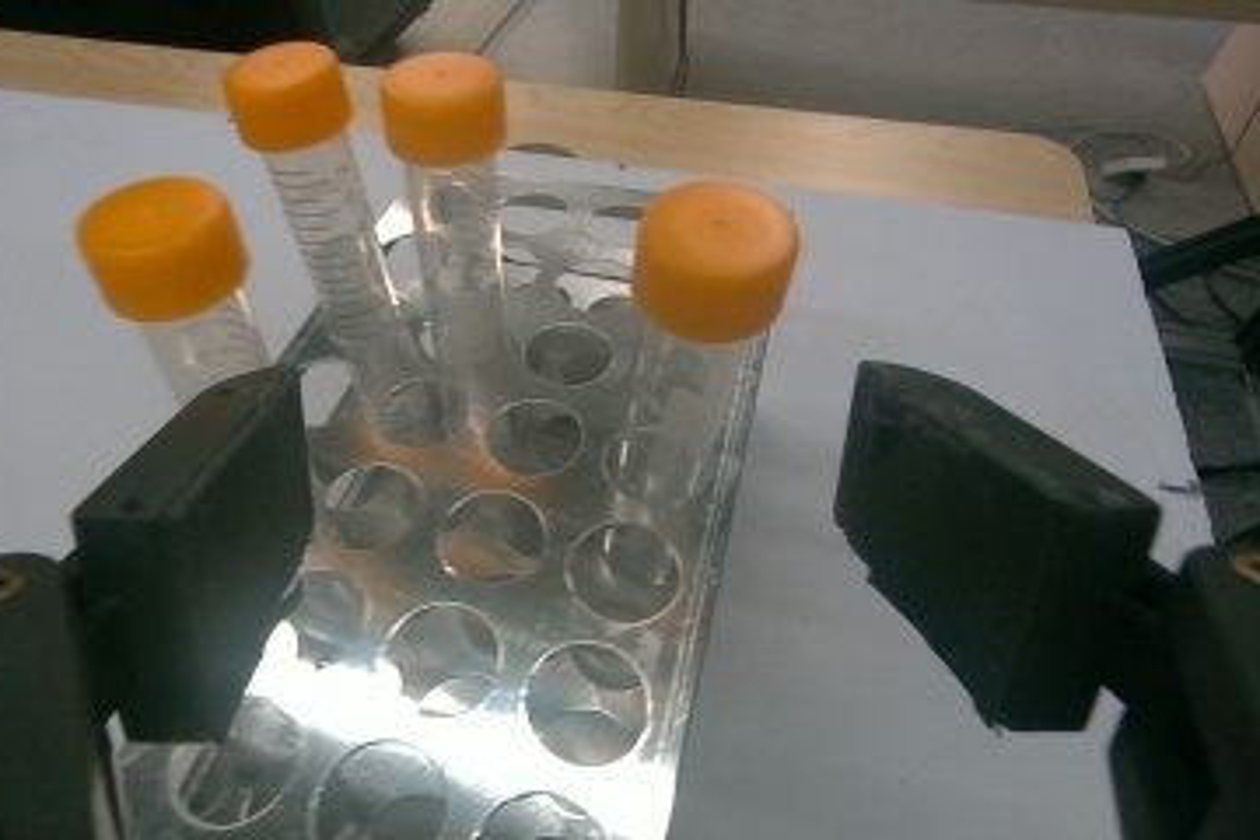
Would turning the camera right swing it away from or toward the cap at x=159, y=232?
away from
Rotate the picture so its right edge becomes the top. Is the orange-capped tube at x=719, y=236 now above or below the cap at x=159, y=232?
above
